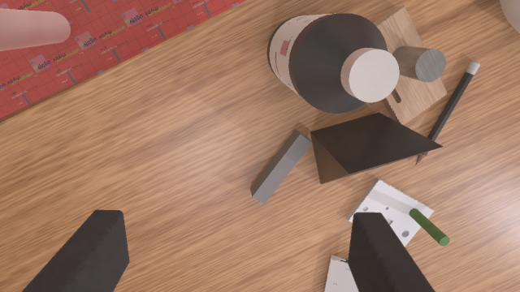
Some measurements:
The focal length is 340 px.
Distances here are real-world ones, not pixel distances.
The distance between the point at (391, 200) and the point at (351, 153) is 14.9 cm.
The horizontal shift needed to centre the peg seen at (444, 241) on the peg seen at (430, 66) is 19.6 cm.
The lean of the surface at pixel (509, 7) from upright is 22 degrees.
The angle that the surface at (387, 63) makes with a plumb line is 90 degrees.
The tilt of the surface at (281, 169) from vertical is 90 degrees.
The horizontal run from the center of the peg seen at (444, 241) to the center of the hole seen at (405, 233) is 3.2 cm.
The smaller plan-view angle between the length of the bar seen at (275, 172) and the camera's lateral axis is 54 degrees.
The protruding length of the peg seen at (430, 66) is 4.6 cm.
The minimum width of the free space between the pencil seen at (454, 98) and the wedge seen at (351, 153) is 3.6 cm.
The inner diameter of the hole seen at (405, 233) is 1.0 cm.
